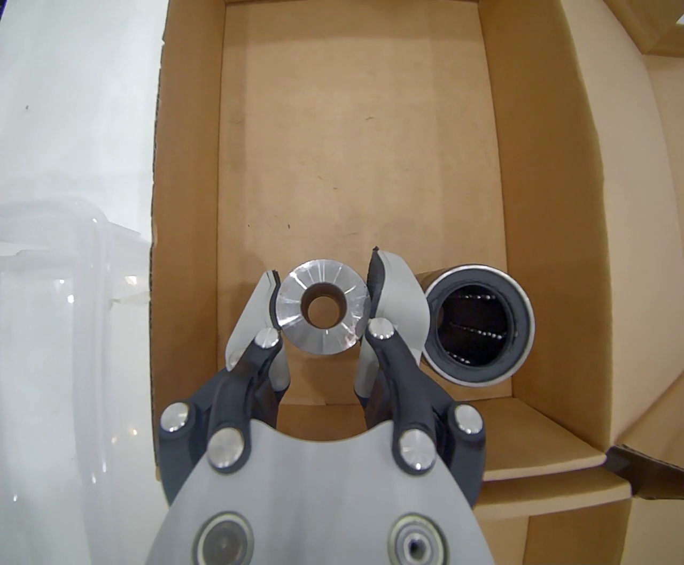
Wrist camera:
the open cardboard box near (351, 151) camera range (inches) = 7.1
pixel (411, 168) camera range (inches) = 7.1
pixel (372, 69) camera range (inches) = 7.2
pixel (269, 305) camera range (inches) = 4.2
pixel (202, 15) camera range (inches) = 6.1
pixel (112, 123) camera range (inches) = 7.4
